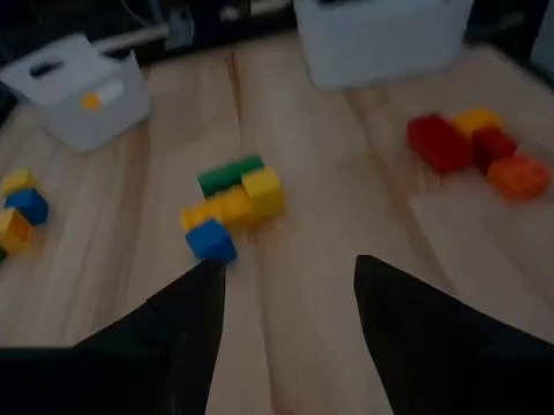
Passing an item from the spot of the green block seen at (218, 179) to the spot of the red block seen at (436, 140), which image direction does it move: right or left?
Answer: Right
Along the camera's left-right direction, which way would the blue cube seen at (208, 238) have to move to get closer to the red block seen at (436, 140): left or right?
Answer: Right
